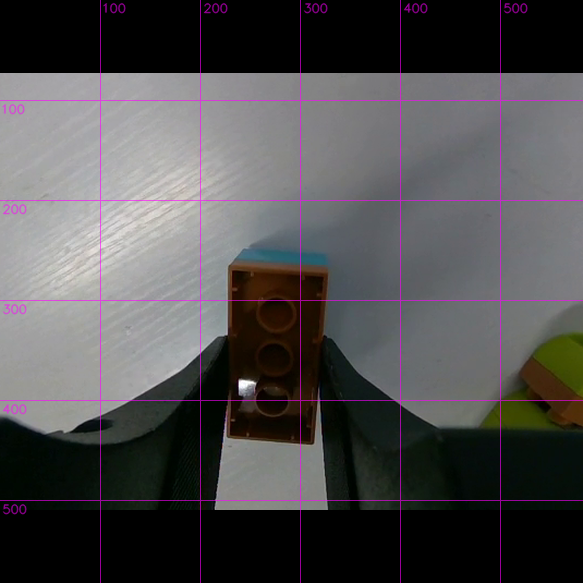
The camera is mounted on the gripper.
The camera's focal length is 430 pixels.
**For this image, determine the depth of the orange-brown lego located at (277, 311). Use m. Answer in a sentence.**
The depth is 0.135 m.

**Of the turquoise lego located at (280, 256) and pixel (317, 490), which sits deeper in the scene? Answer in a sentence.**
Pixel (317, 490) is further.

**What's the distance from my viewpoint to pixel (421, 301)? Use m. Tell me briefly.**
Estimated at 0.166 m.

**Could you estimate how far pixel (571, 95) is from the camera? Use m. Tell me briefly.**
Depth: 0.143 m.

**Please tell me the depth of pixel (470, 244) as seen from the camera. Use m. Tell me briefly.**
Around 0.159 m.

